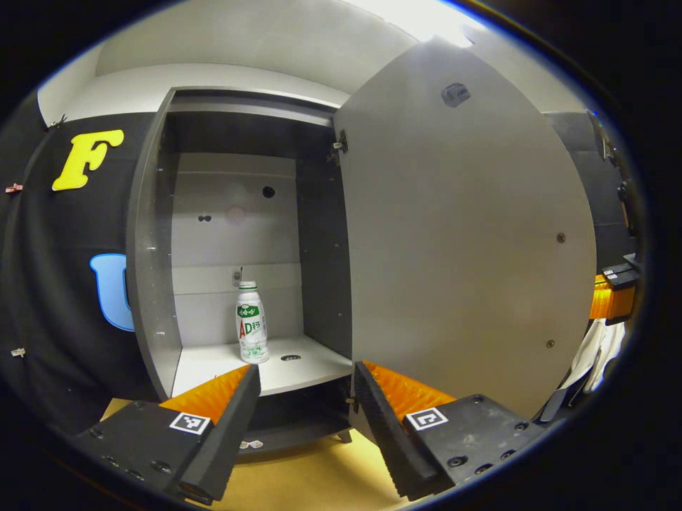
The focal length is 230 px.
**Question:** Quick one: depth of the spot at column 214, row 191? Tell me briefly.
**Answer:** Somewhere near 53.4 cm.

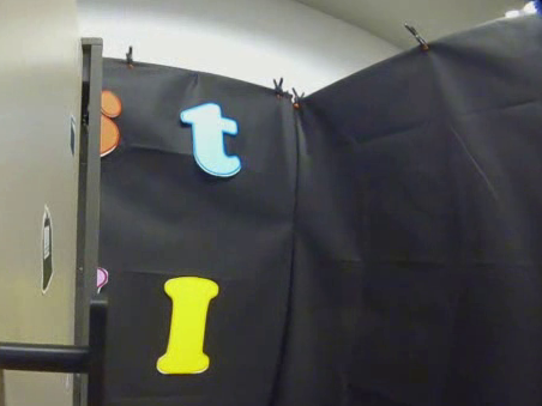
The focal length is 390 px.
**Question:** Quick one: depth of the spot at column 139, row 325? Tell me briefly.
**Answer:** Somewhere near 89.1 cm.

